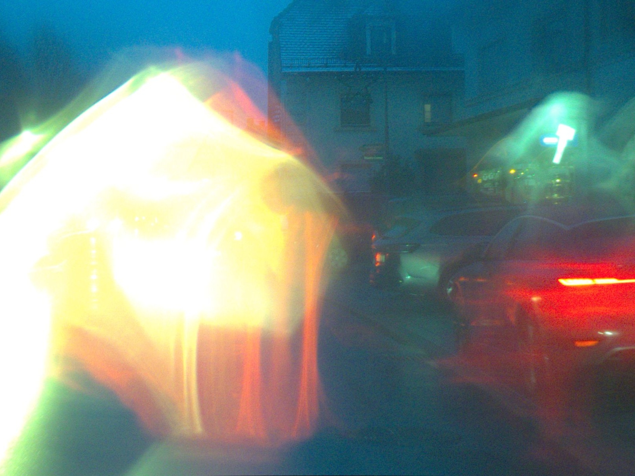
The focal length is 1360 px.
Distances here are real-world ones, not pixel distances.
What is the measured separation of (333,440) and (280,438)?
354mm

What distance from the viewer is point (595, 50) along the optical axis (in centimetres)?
3027

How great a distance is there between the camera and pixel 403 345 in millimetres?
19028

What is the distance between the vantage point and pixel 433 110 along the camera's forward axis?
167ft

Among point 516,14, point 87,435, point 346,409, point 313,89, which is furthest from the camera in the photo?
point 313,89

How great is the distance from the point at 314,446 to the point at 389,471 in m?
0.86

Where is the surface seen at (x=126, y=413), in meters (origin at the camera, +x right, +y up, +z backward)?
(-1.44, -1.31, -10.24)

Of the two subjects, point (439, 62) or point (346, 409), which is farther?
point (439, 62)

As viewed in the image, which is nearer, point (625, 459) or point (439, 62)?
point (625, 459)

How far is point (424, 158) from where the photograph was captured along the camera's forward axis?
2000 inches

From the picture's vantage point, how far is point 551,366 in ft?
32.8

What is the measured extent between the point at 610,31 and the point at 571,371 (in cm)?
2068

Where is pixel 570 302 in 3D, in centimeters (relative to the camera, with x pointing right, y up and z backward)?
(184, -47, -987)

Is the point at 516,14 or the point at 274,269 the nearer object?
the point at 274,269

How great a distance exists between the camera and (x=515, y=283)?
10978 mm

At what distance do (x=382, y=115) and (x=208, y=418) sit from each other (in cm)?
4172

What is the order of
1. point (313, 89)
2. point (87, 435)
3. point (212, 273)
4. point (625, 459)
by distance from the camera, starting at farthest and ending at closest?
point (313, 89) > point (212, 273) > point (87, 435) > point (625, 459)

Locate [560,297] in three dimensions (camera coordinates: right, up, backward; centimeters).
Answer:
(178, -44, -998)

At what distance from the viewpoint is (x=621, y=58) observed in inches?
1130

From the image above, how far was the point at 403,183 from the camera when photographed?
159 feet

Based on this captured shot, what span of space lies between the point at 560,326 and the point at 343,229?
21.3 meters

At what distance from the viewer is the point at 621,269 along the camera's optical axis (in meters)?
9.74

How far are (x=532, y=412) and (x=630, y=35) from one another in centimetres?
1972
